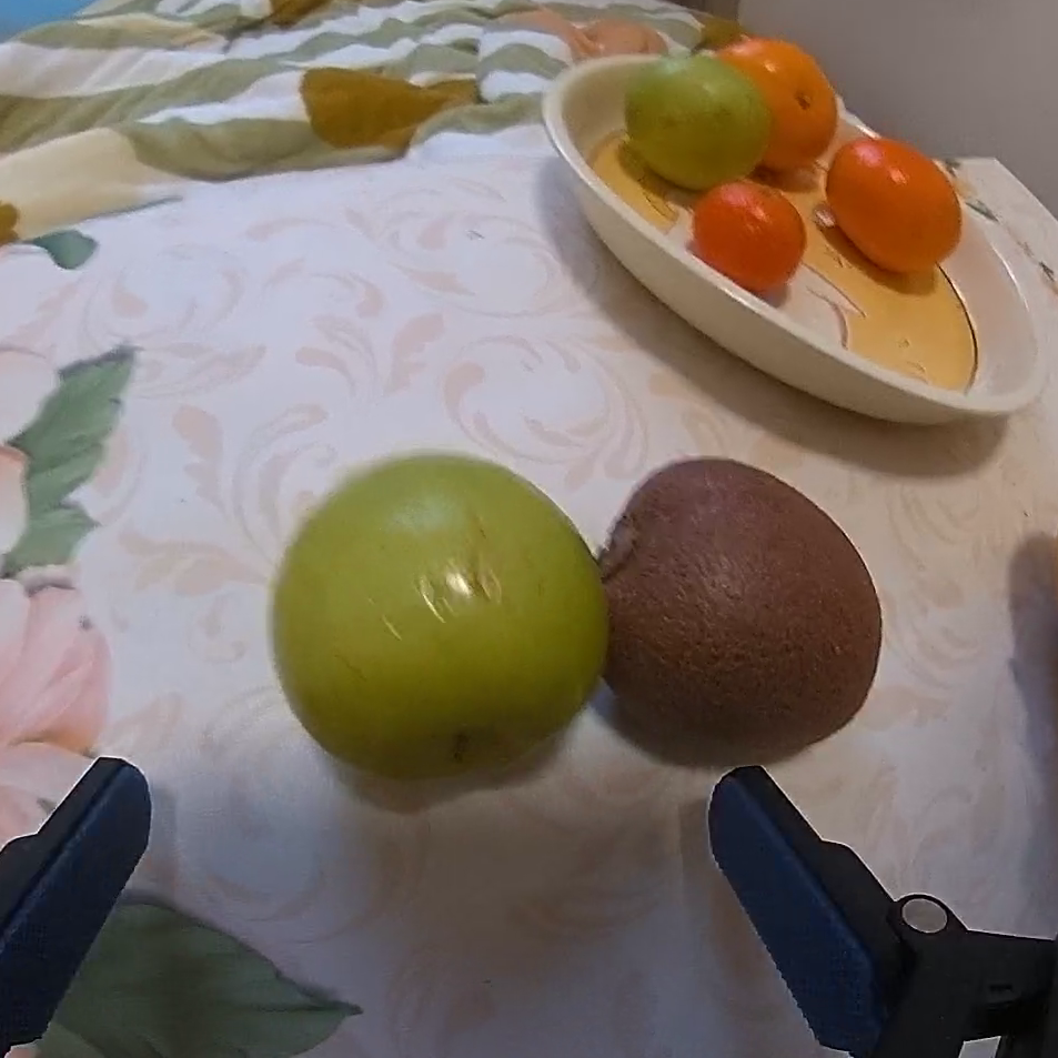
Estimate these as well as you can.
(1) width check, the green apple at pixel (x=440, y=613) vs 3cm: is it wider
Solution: yes
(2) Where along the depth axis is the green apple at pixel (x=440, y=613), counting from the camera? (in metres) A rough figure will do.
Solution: It's 0.09m away.
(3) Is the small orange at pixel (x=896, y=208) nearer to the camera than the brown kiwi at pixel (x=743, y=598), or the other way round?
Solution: Should be the brown kiwi.
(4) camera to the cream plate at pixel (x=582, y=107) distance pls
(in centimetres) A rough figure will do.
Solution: 20cm from the camera.
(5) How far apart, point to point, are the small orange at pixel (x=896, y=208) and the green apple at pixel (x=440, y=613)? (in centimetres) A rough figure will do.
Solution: About 23cm apart.
